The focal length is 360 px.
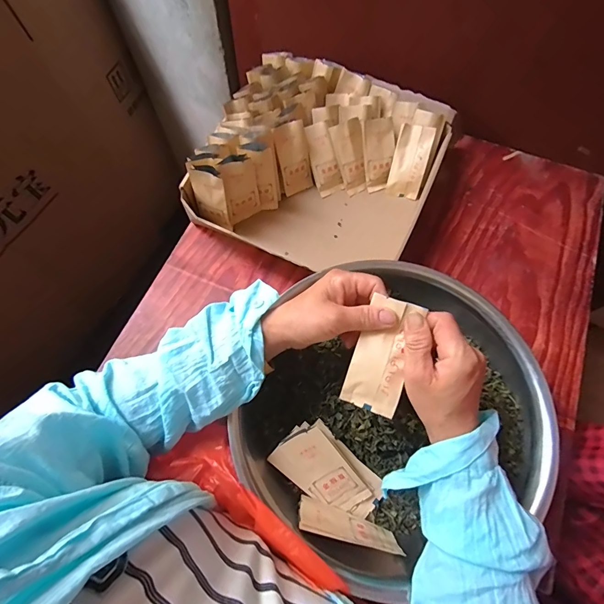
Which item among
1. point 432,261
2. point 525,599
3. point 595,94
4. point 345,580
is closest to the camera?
point 525,599

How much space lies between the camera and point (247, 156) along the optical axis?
493mm

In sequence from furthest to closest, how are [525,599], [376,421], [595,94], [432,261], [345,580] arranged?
[595,94] → [432,261] → [376,421] → [345,580] → [525,599]

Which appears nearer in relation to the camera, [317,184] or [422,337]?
[422,337]

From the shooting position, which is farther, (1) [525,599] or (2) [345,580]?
(2) [345,580]

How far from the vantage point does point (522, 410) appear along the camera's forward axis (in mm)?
406

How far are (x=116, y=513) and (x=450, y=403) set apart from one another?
0.263 m

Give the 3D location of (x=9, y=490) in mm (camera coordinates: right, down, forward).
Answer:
(-178, 115, 221)

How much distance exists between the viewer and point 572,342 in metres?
0.507

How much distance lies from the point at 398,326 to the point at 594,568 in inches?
16.15

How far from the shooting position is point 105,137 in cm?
81.7

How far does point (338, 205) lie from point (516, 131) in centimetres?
39.6

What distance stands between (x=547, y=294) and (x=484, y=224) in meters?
0.141

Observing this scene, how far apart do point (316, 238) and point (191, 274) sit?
0.658 feet

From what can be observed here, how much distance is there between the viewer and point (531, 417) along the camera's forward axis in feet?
1.279

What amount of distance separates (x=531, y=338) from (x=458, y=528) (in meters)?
0.321

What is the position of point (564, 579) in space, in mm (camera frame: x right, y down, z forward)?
(334, 353, 460)

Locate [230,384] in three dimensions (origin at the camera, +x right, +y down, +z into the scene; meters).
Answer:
(-0.069, 0.080, 0.349)

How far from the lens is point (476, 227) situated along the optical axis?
1.898 ft

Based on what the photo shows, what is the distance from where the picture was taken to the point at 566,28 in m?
0.586

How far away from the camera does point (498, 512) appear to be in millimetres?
296

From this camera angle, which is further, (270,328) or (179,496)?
(270,328)

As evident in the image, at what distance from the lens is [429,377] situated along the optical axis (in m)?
0.312
